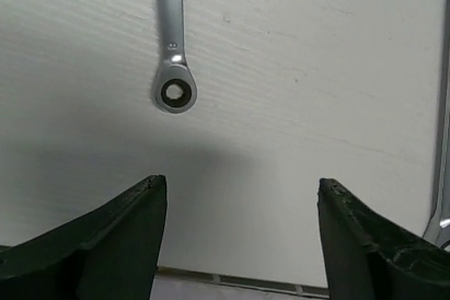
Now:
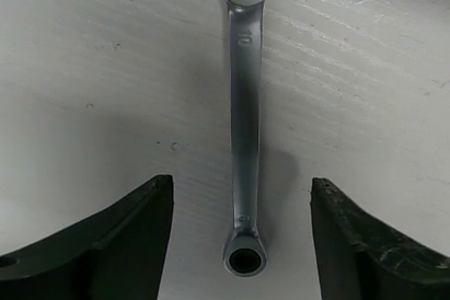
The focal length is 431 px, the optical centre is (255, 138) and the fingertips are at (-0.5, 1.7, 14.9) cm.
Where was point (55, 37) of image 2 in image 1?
out of view
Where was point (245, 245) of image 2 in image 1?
[176, 75]
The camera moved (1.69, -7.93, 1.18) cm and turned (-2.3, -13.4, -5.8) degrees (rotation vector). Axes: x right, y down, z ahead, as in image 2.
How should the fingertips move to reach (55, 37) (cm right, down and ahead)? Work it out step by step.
Same point in image 1: out of view, so can't triangulate
Estimated depth ≈ 14.7 cm
Right of the camera = (x − centre x) × depth / focal length = (55 − 255) × 14.7 / 431 = -6.8 cm
Down from the camera = (y − centre y) × depth / focal length = (37 − 138) × 14.7 / 431 = -3.4 cm
Offset = (right, down, depth) − fingertips = (-6.8, -3.4, 14.7) − (-0.5, 1.7, 14.9) = (-6.3, -5.1, -0.2) cm
Between the fingers? no
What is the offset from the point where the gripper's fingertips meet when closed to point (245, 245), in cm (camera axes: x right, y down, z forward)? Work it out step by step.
Same point in image 1: (176, 75)
Lens distortion: small
Without the rotation = (176, 75) rotated by (2.3, 13.4, 5.8) degrees = (285, 56)
Parallax in y = 56 − 245 = -189 px
Pixels from centre = 56 − 138 = -82 px
Depth = (focal length × move down − pixels from centre × move ahead) / parallax = (431 × (-7.93) − (-82) × 1.18) / (-189) = (-3417.83 − (-96.76)) / (-189) = -3321.07 / (-189) = 17.6 cm
Right of the camera = (x − centre x) × depth / focal length = (245 − 255) × 17.6 / 431 = -0.4 cm
Down from the camera = (y − centre y) × depth / focal length = (245 − 138) × 17.6 / 431 = 4.4 cm
Offset = (right, down, depth) − fingertips = (-0.4, 4.4, 17.6) − (-0.5, 1.7, 14.9) = (0.1, 2.7, 2.7) cm
Between the fingers? no
